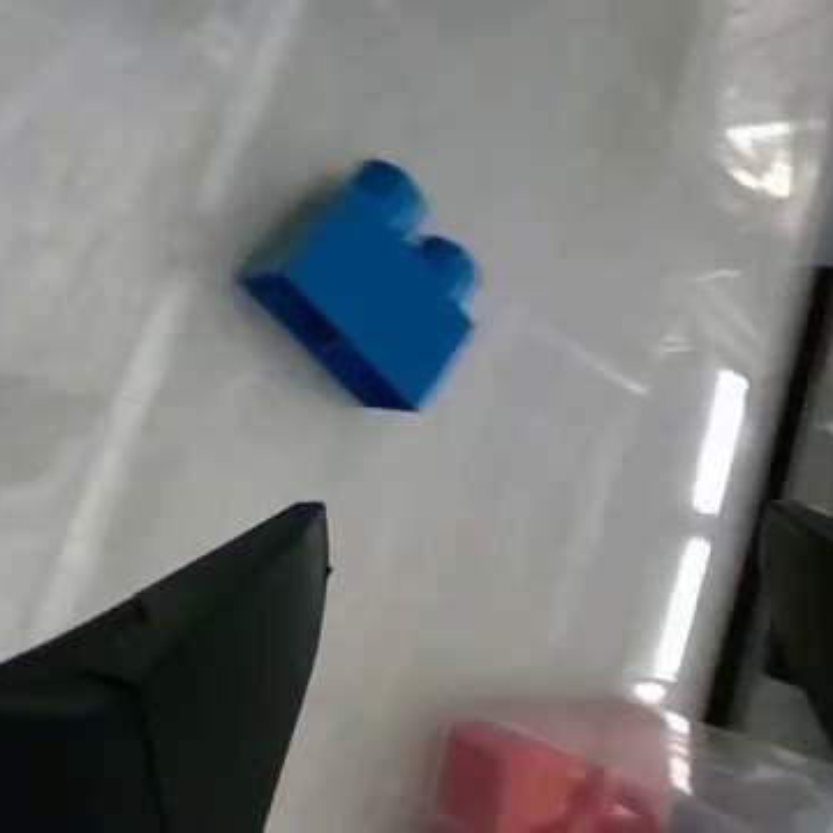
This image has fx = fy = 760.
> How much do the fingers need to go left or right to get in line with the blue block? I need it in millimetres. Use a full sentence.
The lateral move that lines the hand up with the blue block is 43 millimetres to the left.
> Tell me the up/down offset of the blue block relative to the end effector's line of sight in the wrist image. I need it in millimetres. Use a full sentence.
Relative to where the jaws point in the wrist view, the blue block is 6 millimetres up.
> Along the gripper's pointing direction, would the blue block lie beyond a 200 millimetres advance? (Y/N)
N
